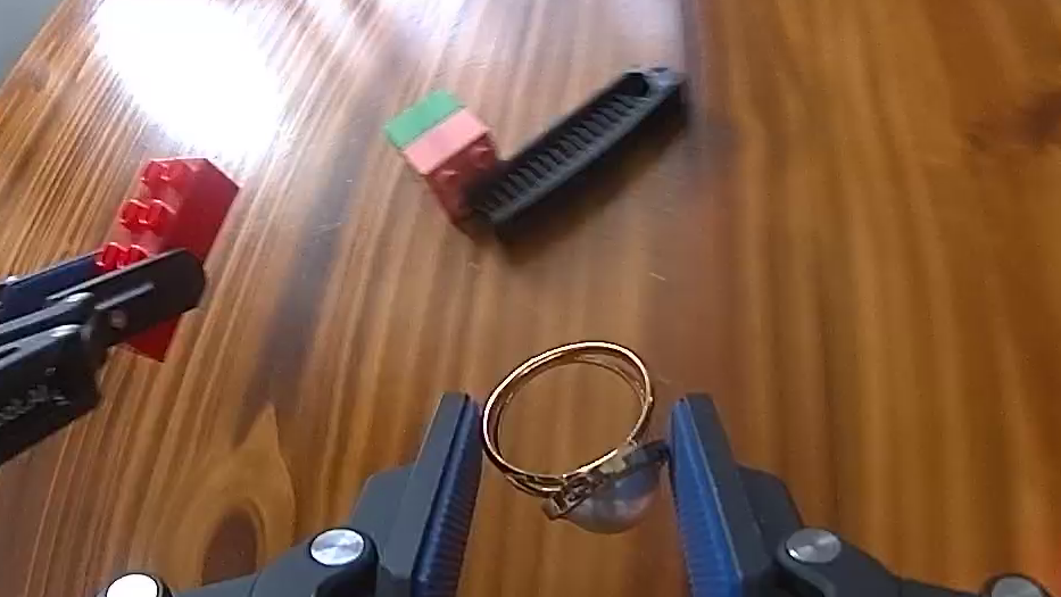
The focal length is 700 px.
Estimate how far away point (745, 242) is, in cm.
25.3
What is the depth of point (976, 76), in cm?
27.1
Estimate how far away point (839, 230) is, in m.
0.246
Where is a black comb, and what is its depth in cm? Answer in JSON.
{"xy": [588, 134], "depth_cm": 27.9}
